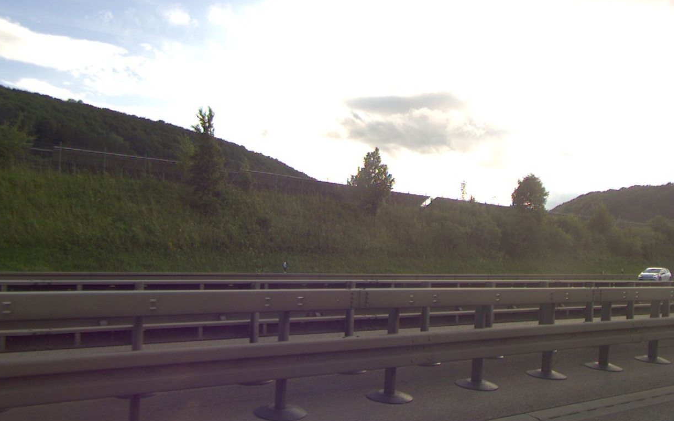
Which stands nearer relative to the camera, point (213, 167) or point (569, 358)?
point (569, 358)

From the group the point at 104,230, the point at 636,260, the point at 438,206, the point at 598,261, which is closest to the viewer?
the point at 104,230

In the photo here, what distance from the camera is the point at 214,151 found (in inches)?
1364

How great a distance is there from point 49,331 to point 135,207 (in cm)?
2712

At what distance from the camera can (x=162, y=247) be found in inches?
1142

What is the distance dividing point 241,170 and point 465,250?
66.6 ft

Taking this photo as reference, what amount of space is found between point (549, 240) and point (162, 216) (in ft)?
141

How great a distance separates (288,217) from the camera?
3743 centimetres

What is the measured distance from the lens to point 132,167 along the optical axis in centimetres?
3715

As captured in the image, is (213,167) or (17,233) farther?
(213,167)

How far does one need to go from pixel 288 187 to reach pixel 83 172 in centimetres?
1494

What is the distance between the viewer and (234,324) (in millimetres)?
6338

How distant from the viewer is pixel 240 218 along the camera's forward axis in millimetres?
34550

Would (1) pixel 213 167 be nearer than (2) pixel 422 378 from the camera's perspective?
No

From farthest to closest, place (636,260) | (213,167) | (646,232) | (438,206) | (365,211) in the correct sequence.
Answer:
(646,232) → (636,260) → (438,206) → (365,211) → (213,167)

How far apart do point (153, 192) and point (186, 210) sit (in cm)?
236

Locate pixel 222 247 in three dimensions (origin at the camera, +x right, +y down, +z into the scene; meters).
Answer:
(-6.64, 2.10, 31.19)

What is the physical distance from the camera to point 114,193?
31.7m

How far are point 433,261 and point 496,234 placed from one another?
11.6 metres

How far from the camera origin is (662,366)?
7617 millimetres

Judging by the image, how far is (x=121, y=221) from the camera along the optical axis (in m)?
29.0

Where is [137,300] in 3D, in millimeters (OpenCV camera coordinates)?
(-1550, 666, 4117)

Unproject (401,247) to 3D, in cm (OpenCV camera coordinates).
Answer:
(496, 282, 4182)
